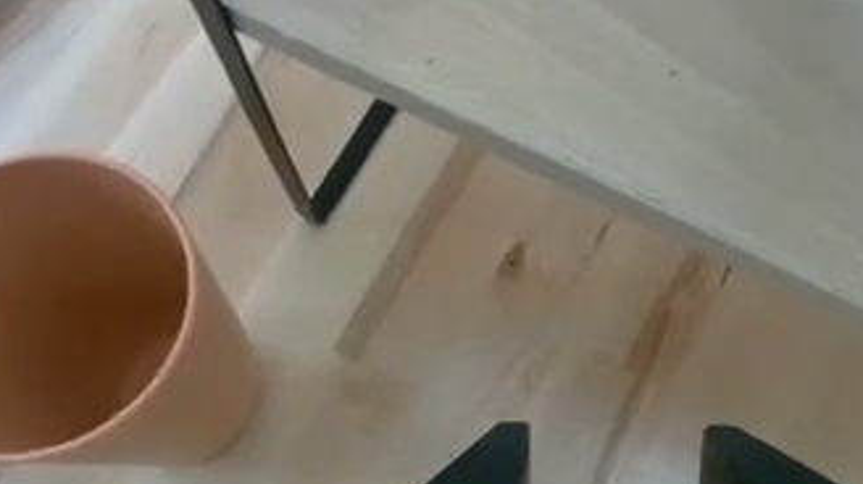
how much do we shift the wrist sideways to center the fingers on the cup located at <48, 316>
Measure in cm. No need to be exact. left 18 cm
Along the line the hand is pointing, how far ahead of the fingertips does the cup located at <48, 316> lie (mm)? 174 mm
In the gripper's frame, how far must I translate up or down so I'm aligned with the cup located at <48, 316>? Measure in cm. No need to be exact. down 5 cm
